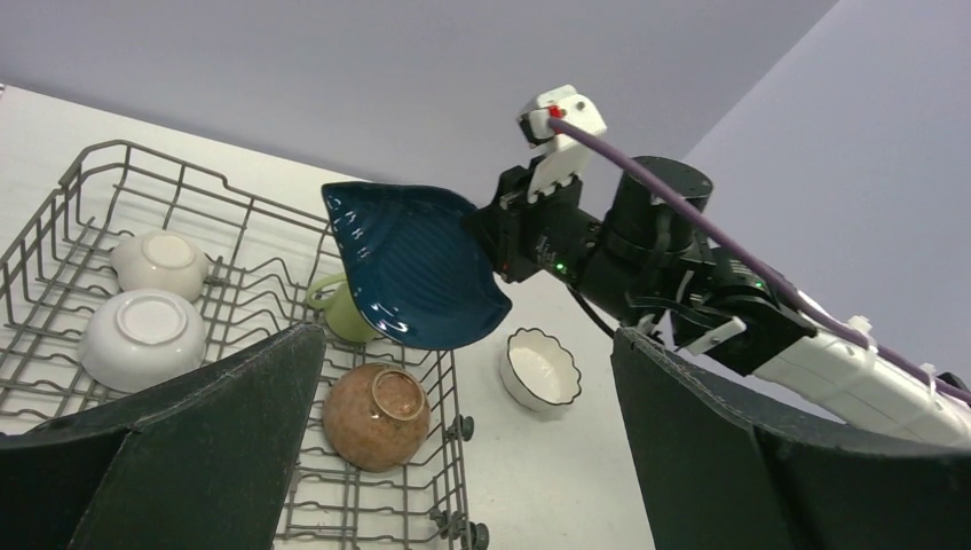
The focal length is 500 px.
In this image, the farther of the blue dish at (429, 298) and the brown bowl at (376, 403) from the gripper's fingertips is the brown bowl.
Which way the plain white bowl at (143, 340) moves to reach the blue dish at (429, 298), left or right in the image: right.
